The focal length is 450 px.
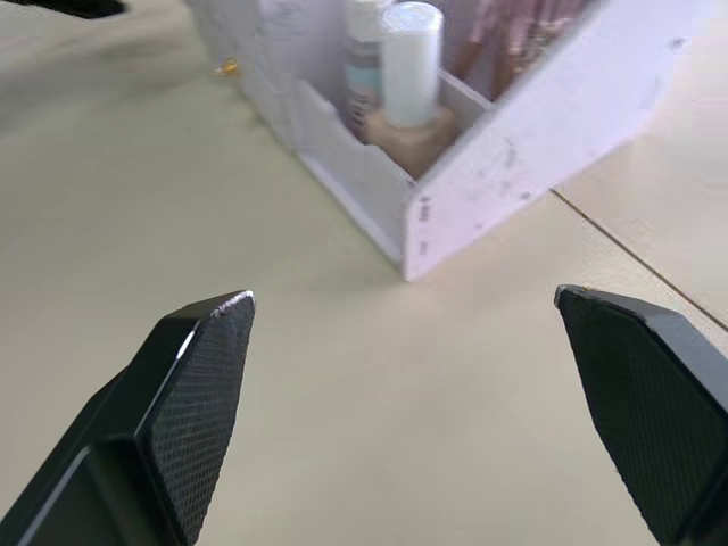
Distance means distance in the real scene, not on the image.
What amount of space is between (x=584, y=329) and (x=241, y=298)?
71mm

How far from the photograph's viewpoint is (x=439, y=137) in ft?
0.68

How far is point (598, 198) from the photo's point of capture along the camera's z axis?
0.28 metres

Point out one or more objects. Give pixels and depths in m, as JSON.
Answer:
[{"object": "bottles", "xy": [407, 51], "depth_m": 0.184}]

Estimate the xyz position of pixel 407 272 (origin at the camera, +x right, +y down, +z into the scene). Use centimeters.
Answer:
(2.5, 0.3, 24.4)

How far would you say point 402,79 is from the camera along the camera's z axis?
19.5 centimetres

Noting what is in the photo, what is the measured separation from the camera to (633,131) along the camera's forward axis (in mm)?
301

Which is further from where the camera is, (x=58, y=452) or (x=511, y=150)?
(x=511, y=150)

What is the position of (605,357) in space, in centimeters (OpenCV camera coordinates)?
(4.5, 1.7, 8.2)

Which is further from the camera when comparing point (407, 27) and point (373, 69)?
point (373, 69)

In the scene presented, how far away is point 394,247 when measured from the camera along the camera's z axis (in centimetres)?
24.9

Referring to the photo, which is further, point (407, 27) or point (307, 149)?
point (307, 149)

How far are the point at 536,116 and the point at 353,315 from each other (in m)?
0.13

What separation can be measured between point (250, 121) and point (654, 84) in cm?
26.8

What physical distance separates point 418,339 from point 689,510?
17.3 cm

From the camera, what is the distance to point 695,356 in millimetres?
64

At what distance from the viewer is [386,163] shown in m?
0.21

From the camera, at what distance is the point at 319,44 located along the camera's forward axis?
9.51 inches
